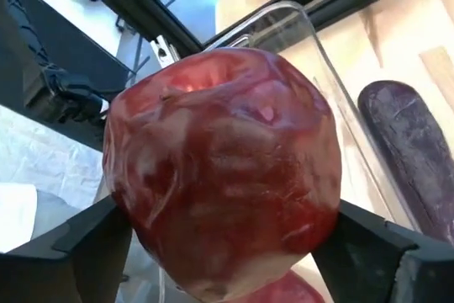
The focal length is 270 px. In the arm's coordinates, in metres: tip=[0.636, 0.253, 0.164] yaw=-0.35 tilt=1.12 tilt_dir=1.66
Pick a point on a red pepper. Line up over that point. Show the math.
Red pepper: pixel (222, 155)
Spot straight below the gripper: (223, 198)
Offset right in the picture: about 0.025 m
Offset up in the picture: about -0.008 m (measured in the arm's xy plane; from this camera angle, the point appears above the landing spot)
Picture right, in the arm's axes = (cos(yaw), sin(yaw)) = (cos(-0.35), sin(-0.35)) = (0.939, -0.343)
Picture up, in the arm's axes = (-sin(yaw), cos(yaw)) = (0.343, 0.939)
Move = offset right * picture right + offset up * picture up = 0.025 * (0.939, -0.343) + (-0.008) * (0.343, 0.939) = (0.021, -0.016) m
Target = tip + move = (0.636, 0.253) + (0.021, -0.016) = (0.657, 0.237) m
Distance to move = sqrt(0.021^2 + (-0.016)^2) = 0.026 m
Lined up before the move (within 0.02 m)? 0.026 >= 0.02, so no
